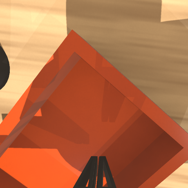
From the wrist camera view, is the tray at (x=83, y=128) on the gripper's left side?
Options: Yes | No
Yes
